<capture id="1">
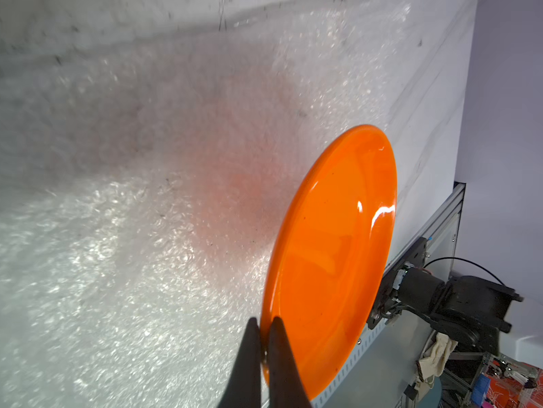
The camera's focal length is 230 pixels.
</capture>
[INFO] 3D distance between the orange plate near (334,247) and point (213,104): 12.1 cm.
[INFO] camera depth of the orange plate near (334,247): 15.0 cm.
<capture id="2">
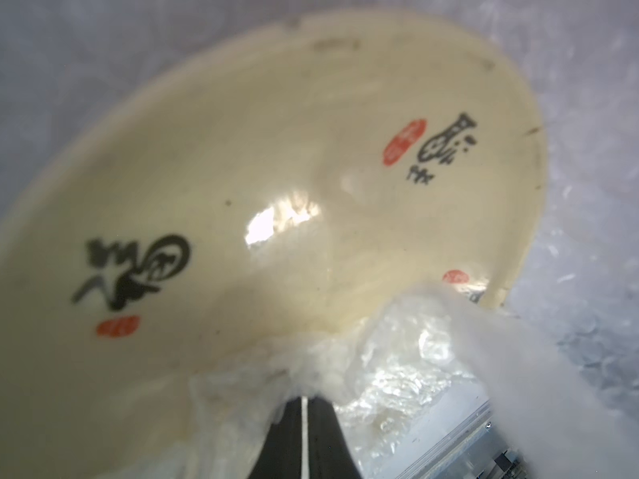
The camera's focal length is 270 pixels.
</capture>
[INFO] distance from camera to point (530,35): 7.1 cm.
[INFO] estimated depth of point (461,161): 8.0 cm.
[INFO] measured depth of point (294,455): 6.2 cm.
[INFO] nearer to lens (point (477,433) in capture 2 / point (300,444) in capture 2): Point (300,444) in capture 2.
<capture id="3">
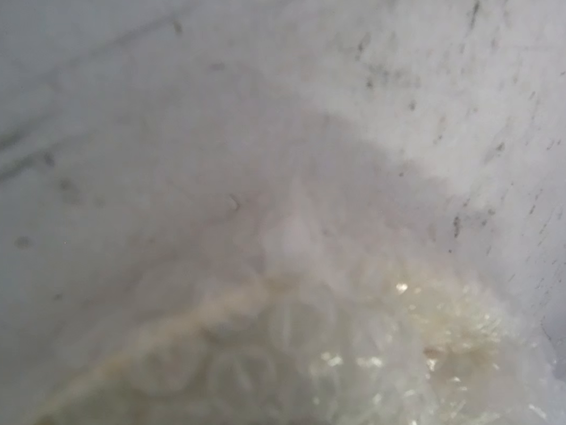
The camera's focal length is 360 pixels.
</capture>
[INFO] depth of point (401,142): 7.6 cm.
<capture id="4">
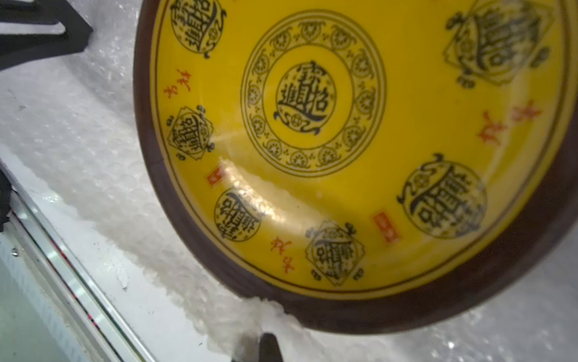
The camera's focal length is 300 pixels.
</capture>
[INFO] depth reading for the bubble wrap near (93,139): 18.9 cm.
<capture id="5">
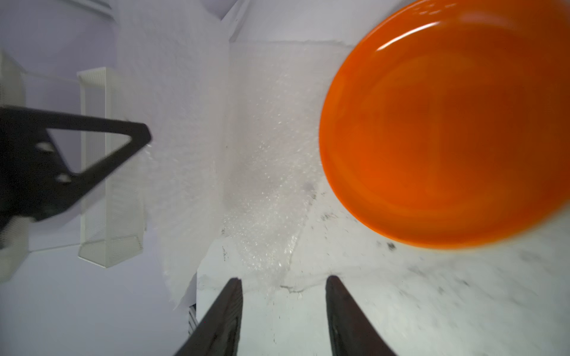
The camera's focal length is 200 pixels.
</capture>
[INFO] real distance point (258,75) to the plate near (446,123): 26.4 cm.
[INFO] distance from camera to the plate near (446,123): 13.2 cm.
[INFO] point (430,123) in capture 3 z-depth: 7.8 cm.
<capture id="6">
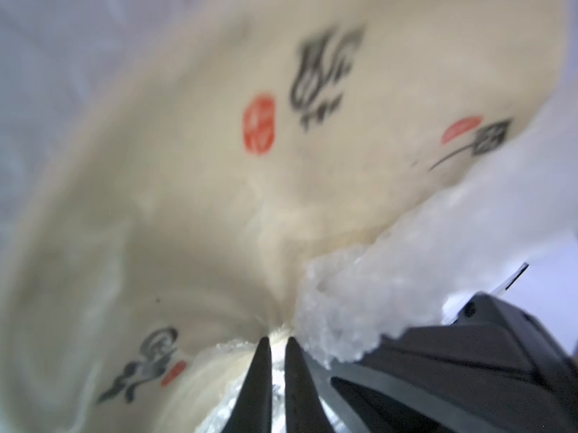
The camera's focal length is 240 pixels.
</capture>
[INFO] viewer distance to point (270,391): 7.2 cm.
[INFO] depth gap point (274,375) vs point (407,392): 2.5 cm.
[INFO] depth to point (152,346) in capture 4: 21.2 cm.
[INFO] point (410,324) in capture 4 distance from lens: 10.7 cm.
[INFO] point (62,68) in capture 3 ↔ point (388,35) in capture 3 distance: 5.2 cm.
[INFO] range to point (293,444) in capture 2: 6.5 cm.
